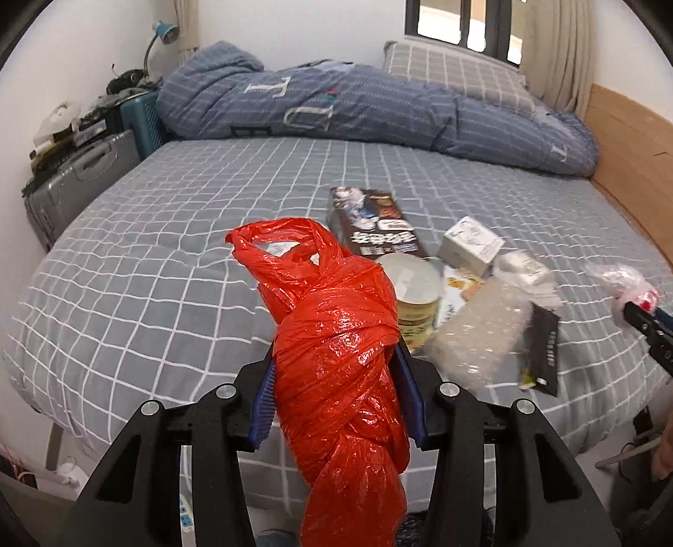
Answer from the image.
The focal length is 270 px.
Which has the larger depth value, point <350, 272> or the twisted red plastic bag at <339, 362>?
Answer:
point <350, 272>
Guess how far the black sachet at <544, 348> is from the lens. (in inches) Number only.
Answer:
8.5
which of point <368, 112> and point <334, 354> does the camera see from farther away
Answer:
point <368, 112>
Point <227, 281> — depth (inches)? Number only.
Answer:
11.5
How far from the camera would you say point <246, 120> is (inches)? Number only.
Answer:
29.1
